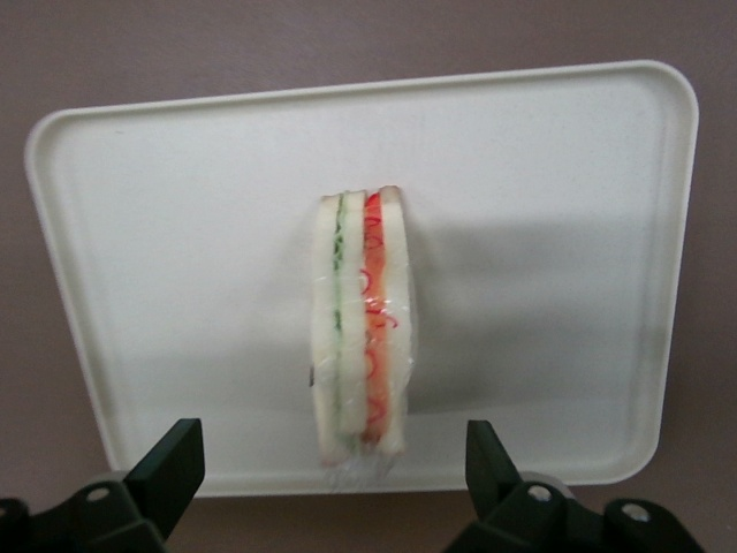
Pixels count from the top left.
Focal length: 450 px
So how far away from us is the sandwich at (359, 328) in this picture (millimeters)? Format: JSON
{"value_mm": 197}

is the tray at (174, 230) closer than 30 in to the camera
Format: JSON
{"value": true}

